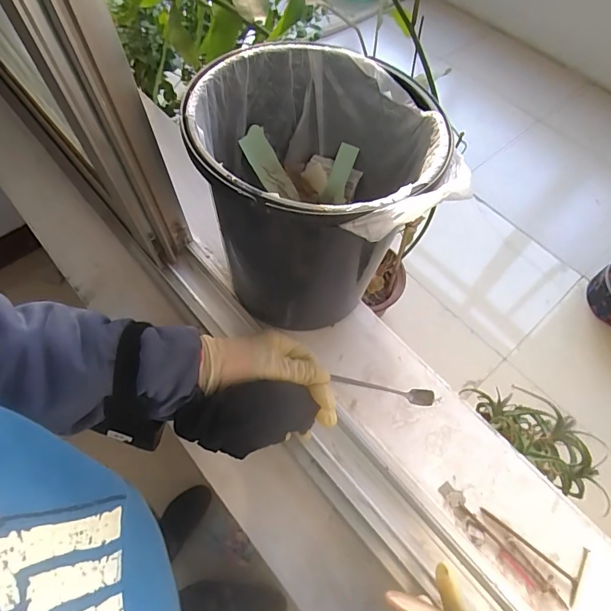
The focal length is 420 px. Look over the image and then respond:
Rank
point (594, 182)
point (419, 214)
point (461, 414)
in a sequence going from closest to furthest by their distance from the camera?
1. point (419, 214)
2. point (461, 414)
3. point (594, 182)

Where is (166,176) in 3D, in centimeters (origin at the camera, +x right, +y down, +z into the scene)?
(-15.8, -14.7, 48.0)

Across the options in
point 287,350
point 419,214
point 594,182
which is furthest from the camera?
point 594,182

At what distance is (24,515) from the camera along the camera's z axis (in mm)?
250

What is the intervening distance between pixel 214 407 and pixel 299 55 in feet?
1.15

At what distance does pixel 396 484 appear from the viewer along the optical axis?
17.73 inches

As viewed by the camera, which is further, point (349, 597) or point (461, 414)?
point (461, 414)

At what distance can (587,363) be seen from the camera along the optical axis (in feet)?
4.97

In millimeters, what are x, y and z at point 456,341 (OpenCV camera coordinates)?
(490, 117, 1377)

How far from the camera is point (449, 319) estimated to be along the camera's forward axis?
4.693 feet

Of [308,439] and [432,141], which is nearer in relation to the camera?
[432,141]

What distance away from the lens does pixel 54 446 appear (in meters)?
0.30

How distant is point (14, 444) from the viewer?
272 mm

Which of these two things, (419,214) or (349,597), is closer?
(419,214)

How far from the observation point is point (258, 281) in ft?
1.68

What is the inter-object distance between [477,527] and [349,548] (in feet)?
0.45

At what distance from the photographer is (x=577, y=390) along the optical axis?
5.000 ft

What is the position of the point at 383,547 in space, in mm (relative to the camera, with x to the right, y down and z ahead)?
(75, 232, 415)

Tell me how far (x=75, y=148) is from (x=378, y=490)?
0.55m

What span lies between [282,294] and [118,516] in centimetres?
28.9

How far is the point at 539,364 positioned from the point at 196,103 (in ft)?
5.31

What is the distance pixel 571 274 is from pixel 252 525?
4.980ft

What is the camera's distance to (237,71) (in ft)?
1.29
